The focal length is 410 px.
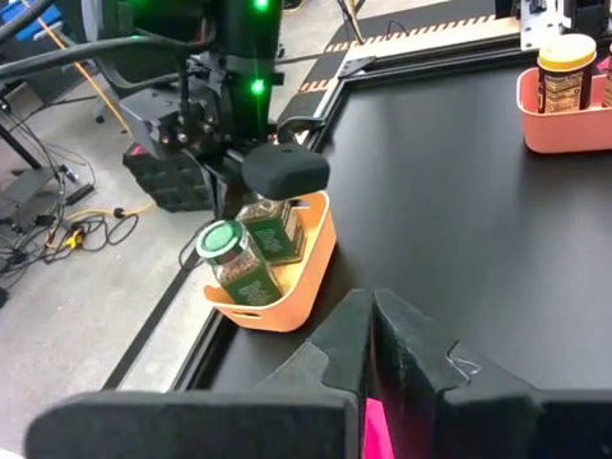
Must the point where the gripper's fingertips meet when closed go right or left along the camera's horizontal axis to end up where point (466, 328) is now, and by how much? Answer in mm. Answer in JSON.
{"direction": "right", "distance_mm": 119}

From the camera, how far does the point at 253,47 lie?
0.301 m

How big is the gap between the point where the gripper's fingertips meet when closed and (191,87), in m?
0.258

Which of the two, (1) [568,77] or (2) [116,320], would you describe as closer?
(1) [568,77]

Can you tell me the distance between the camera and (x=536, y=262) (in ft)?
1.184

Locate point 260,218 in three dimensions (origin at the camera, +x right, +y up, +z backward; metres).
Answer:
(-0.045, 0.011, -0.420)

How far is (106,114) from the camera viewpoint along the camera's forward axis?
3897 millimetres

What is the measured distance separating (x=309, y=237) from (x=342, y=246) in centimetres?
4.1

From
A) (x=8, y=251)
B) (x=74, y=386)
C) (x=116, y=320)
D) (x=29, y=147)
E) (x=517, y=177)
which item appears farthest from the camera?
(x=29, y=147)

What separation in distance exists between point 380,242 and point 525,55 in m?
0.385

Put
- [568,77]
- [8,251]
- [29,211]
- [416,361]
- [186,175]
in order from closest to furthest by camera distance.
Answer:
[416,361] → [568,77] → [186,175] → [8,251] → [29,211]

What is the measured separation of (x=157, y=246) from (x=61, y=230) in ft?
2.997

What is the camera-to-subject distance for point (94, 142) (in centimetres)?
352.4

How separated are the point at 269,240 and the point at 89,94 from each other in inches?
181.36

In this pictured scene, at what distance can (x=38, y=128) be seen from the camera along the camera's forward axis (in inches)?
172.15

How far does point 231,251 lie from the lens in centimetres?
36.0

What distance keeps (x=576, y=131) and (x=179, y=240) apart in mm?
1931

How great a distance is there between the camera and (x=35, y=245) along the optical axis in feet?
8.594

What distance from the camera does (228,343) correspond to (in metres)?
0.426

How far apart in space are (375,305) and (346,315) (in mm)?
10

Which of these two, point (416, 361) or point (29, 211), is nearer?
point (416, 361)

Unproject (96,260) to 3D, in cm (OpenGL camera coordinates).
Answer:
(-110.6, -16.6, -225.1)

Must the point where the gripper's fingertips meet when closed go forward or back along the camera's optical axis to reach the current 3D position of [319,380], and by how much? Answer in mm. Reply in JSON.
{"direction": "back", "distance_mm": 49}

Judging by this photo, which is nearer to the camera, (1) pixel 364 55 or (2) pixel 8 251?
(1) pixel 364 55

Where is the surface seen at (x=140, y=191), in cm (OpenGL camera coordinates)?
(-101.5, 23.2, -261.9)

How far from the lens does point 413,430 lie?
0.226ft

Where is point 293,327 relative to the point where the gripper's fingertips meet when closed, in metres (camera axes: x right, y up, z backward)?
(-0.028, -0.074, -0.290)
